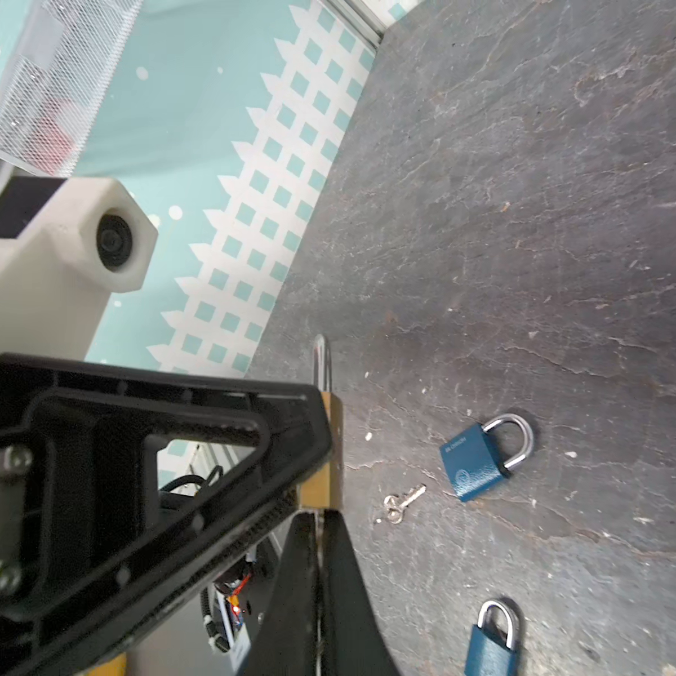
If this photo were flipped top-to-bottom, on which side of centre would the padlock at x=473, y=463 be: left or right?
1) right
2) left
1) right
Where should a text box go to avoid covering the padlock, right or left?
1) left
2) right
1) left
